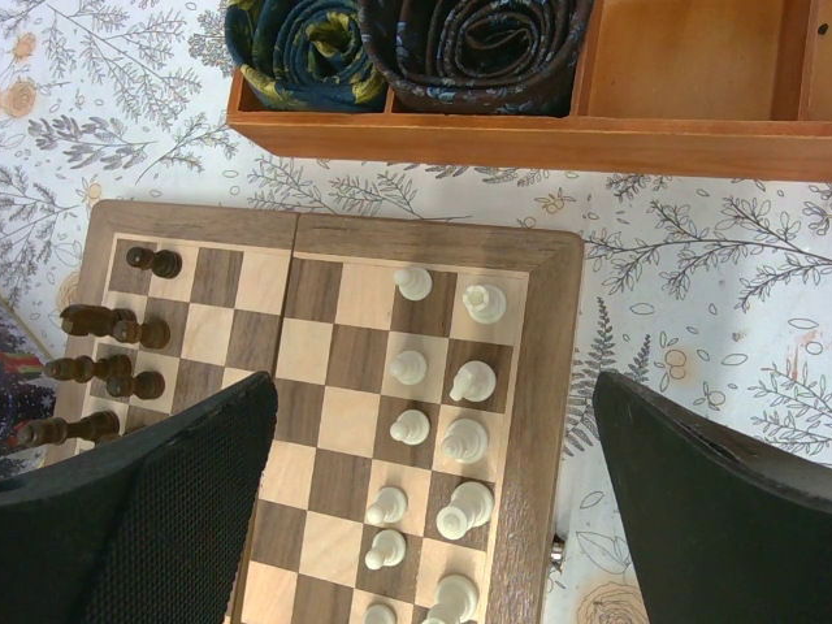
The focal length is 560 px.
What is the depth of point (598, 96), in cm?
27.3
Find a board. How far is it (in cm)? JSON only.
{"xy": [294, 311], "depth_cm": 28.4}
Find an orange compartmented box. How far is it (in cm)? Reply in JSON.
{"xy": [772, 90], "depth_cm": 25.1}
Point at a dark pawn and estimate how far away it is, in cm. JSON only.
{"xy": [160, 260], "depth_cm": 30.3}
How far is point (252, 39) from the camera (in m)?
0.271
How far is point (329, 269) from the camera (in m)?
0.281
